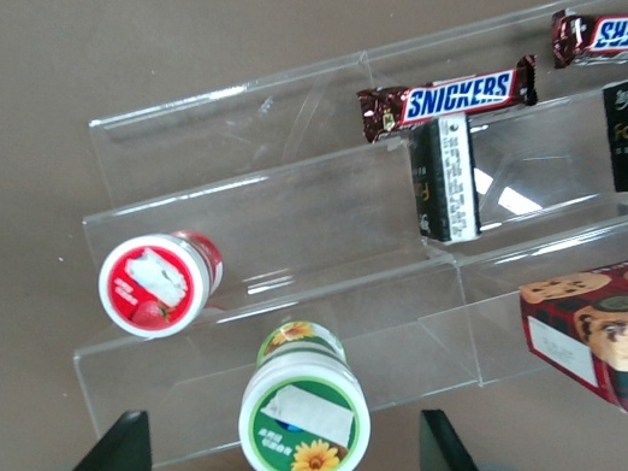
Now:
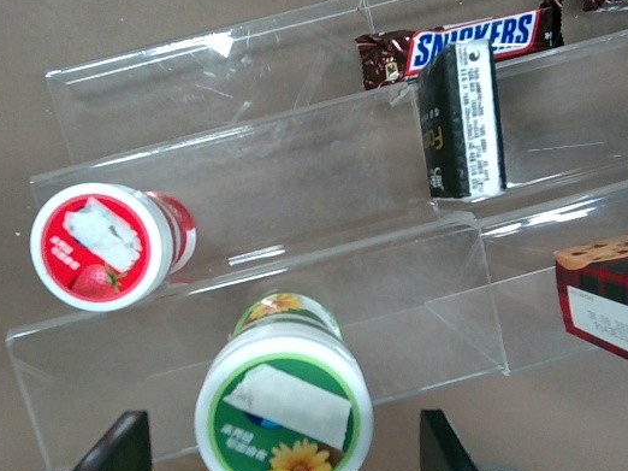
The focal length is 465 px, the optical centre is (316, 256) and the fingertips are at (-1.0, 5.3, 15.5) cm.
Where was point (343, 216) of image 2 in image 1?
[346, 250]
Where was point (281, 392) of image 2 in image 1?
[302, 405]
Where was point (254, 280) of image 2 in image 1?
[274, 310]
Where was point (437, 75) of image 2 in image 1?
[424, 140]
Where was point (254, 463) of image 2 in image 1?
[282, 457]
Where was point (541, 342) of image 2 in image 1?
[509, 360]
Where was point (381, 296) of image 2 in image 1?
[378, 324]
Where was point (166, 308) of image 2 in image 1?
[202, 333]
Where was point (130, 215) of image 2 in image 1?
[178, 261]
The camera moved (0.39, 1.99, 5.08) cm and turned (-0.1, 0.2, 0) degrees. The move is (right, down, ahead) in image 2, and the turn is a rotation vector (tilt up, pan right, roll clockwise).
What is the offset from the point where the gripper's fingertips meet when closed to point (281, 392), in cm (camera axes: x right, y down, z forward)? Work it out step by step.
Same point in image 1: (302, 405)
Lens distortion: small
With the camera's turn undone = (302, 405) rotated by (0.1, -0.2, 0) degrees = (300, 404)
Shift in x = 300 − 281 = 19 px
Pixels from centre = 300 − 316 = -16 px
Depth = (focal length × move right − pixels from centre × move ahead) ÷ shift = (465 × 0.39 − (-16) × 5.08) ÷ 19 = (181.35 − (-81.28)) ÷ 19 = 262.63 ÷ 19 = 13.8 cm
Right of the camera = (x − centre x) × depth ÷ focal length = (281 − 316) × 13.8 ÷ 465 = -1.0 cm
Down from the camera = (y − centre y) × depth ÷ focal length = (392 − 256) × 13.8 ÷ 465 = 4.0 cm
From the fingertips = (right, down, depth) − fingertips = (-1.0, 4.0, 13.8) − (-1.0, 5.3, 15.5) = (0.0, -1.3, -1.7) cm
Between the fingers? maybe
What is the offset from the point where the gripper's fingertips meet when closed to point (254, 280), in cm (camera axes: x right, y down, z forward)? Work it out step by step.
Same point in image 1: (274, 310)
Lens distortion: small
With the camera's turn undone = (274, 310) rotated by (0.1, -0.2, 0) degrees = (272, 309)
Shift in y = 309 − 280 = 29 px
Pixels from centre = 309 − 256 = 53 px
Depth = (focal length × move down − pixels from centre × move ahead) ÷ shift = (465 × 1.99 − 53 × 5.08) ÷ 29 = (925.35 − 269.24) ÷ 29 = 656.11 ÷ 29 = 22.6 cm
Right of the camera = (x − centre x) × depth ÷ focal length = (254 − 316) × 22.6 ÷ 465 = -3.0 cm
Down from the camera = (y − centre y) × depth ÷ focal length = (280 − 256) × 22.6 ÷ 465 = 1.2 cm
From the fingertips = (right, down, depth) − fingertips = (-3.0, 1.2, 22.6) − (-1.0, 5.3, 15.5) = (-2.0, -4.1, 7.1) cm
Between the fingers? no
